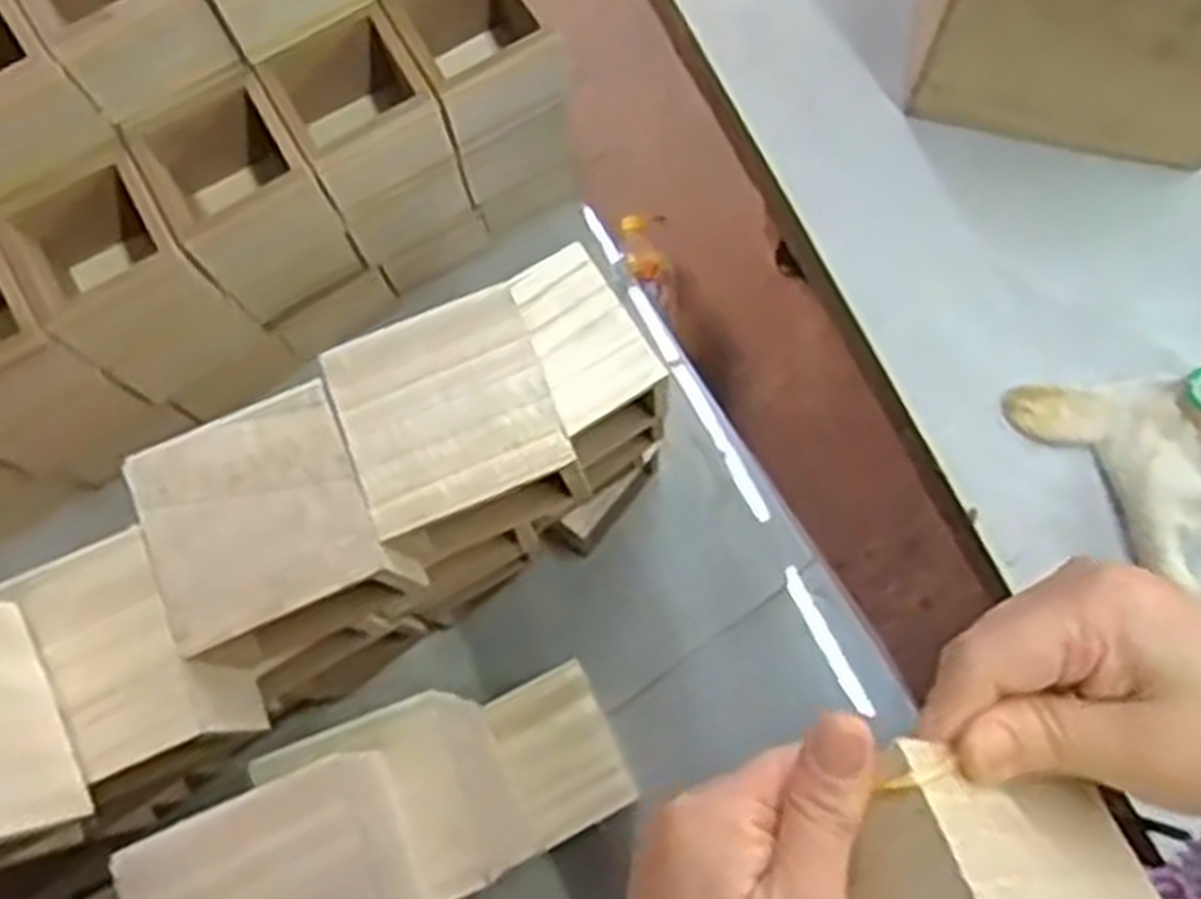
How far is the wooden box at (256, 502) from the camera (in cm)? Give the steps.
Edge pixels: (177, 647), (421, 568)
Actual size ≈ 11.9 cm
Size in pixels = √((421 - 177)² + (647 - 568)²) = 256 px
Focal length ≈ 1210 px
Depth = focal length · actual size / size in pixels = 1210 · 11.9 / 256 = 56.2 cm
